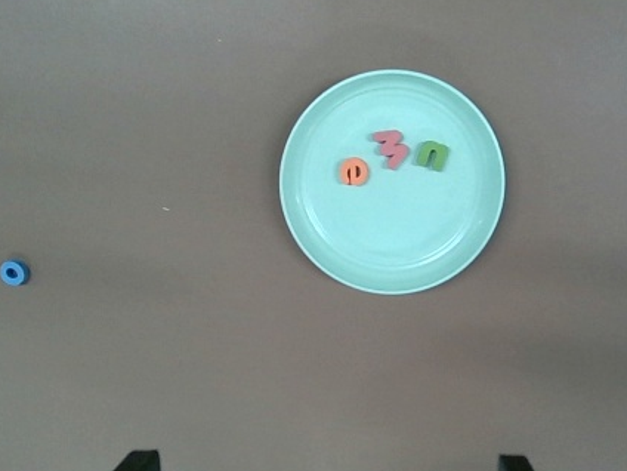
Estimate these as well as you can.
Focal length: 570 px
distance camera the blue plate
535 millimetres
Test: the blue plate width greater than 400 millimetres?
nope
